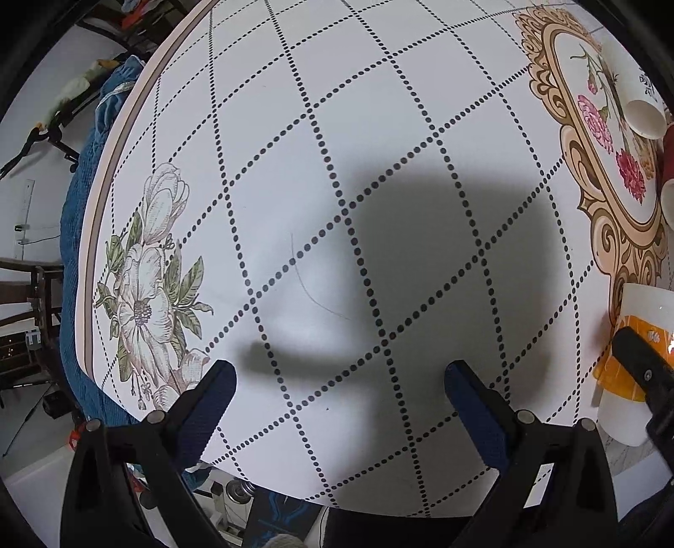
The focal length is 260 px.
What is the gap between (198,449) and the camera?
0.07 metres

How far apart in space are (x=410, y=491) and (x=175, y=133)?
0.962 feet

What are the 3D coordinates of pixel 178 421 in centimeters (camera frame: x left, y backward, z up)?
(5.1, -6.2, -4.3)

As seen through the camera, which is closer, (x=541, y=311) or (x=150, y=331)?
(x=541, y=311)

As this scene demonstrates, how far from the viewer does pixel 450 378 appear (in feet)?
0.36

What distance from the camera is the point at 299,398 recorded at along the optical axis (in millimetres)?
130

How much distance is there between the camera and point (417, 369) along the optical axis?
0.396ft

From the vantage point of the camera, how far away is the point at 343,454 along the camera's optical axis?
12.9 cm

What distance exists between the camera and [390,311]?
0.398 ft

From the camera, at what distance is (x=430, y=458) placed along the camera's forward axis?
4.80 inches

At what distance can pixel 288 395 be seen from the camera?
5.16 inches

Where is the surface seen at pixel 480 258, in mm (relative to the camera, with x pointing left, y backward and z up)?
(-70, -113, 14)

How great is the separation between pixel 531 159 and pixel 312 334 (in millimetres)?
159

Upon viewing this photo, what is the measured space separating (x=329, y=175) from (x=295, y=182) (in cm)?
1.8

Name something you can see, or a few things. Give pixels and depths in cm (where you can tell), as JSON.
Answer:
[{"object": "tablecloth", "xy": [337, 168], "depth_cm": 12.0}, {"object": "red cup", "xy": [667, 152]}, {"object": "blue quilted cover", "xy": [70, 254]}]

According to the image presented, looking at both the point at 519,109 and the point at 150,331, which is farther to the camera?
the point at 150,331

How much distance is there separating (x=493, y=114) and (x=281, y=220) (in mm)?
138
